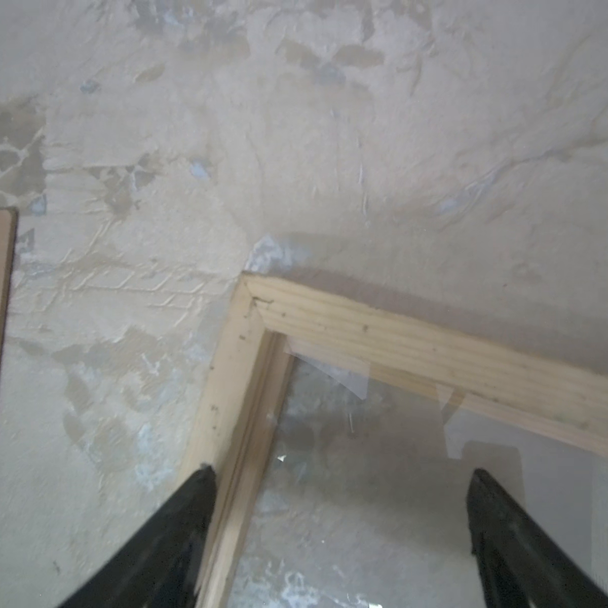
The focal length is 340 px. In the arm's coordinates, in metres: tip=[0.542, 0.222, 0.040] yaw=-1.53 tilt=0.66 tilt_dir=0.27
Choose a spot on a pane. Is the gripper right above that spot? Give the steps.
Pane: at (358, 524)
Where the gripper would land: (348, 474)
Error right in the picture: about 0.003 m
Error up in the picture: about -0.014 m
Picture right, in the arm's axes = (cos(yaw), sin(yaw)) = (cos(-1.53), sin(-1.53)) = (0.041, -0.999)
Picture up, in the arm's axes = (-sin(yaw), cos(yaw)) = (0.999, 0.041)
Move = error right * picture right + error up * picture up = 0.003 * (0.041, -0.999) + (-0.014) * (0.999, 0.041) = (-0.014, -0.004) m
Goal = tip + move = (0.542, 0.222) + (-0.014, -0.004) = (0.528, 0.218) m
Distance to move = sqrt((-0.014)^2 + (-0.004)^2) = 0.015 m
Lined up (within 0.02 m)? 0.015 < 0.02, so yes
